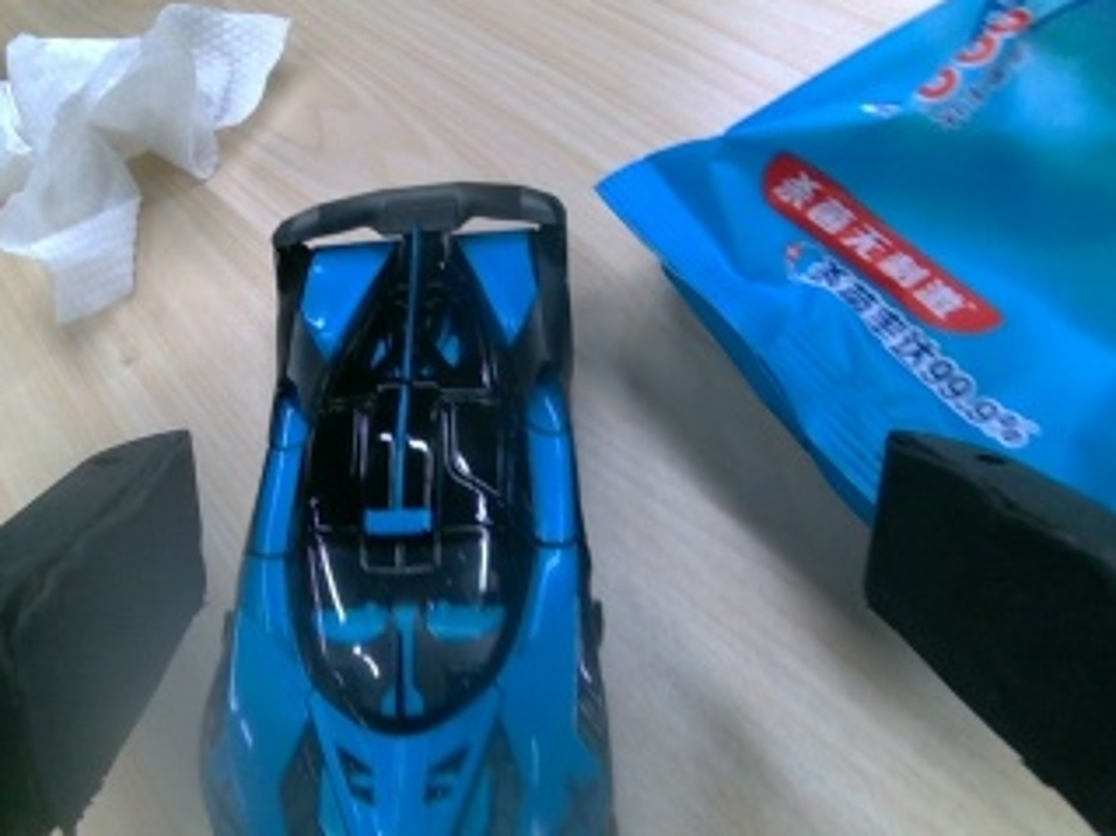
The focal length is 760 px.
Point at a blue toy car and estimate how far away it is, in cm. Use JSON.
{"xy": [407, 708], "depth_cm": 12.3}
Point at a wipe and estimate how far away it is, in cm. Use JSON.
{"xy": [96, 103], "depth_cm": 20.7}
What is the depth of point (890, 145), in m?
0.13
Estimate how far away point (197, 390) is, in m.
0.20
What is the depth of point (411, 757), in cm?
12.0
